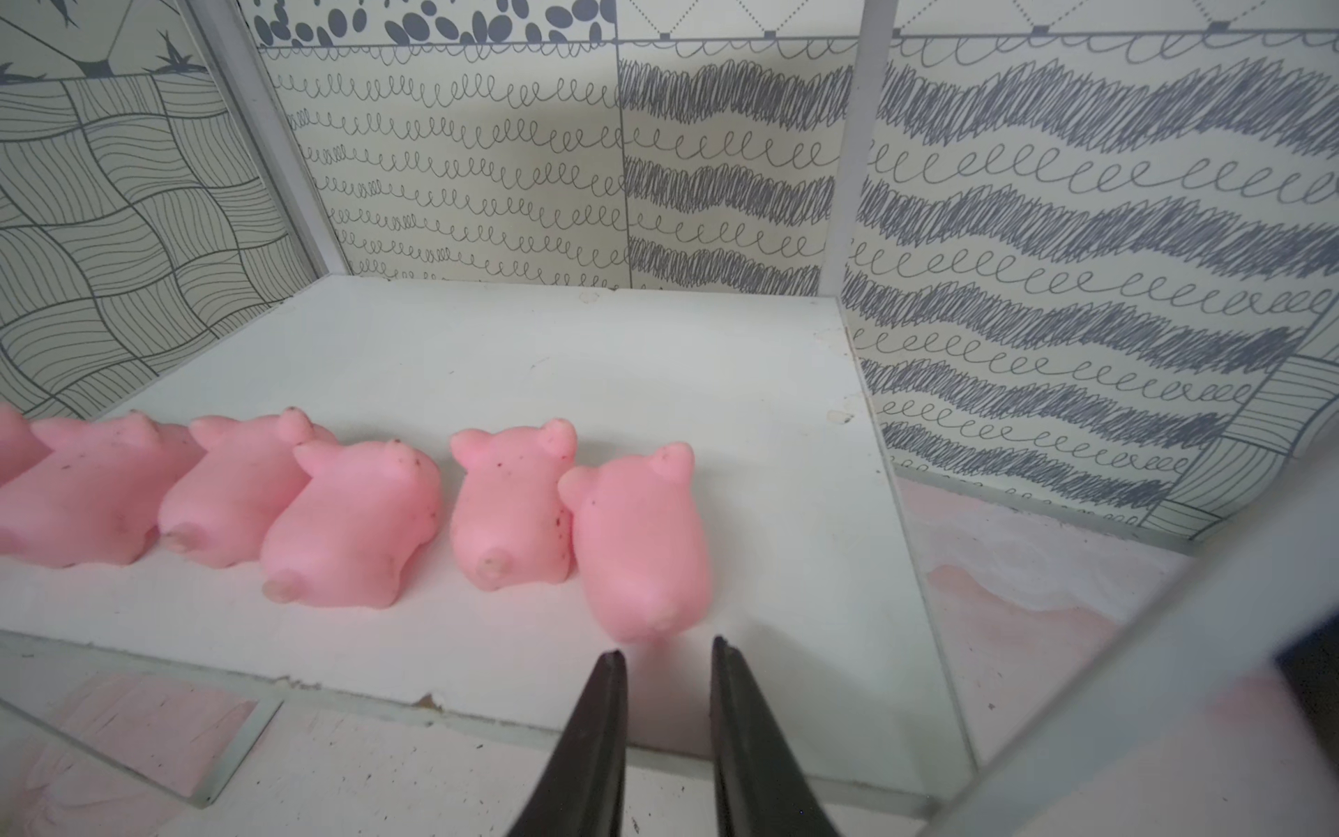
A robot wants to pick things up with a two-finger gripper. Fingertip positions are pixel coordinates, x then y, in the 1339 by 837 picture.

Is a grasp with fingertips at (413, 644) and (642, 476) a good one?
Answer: Yes

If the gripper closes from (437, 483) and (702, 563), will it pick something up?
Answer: No

